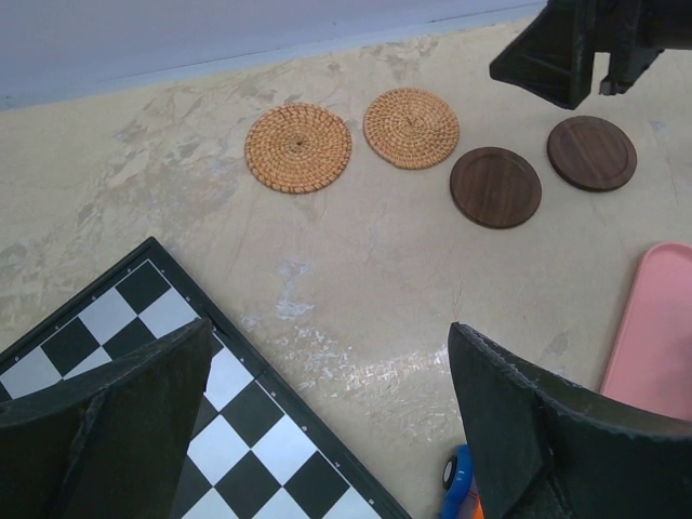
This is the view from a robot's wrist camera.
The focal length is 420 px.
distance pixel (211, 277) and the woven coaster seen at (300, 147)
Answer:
0.155 m
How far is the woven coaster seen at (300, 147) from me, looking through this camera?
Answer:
0.424 m
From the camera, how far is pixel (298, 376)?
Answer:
0.352 m
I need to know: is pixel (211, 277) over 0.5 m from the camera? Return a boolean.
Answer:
false
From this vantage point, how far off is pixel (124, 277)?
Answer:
0.358 m
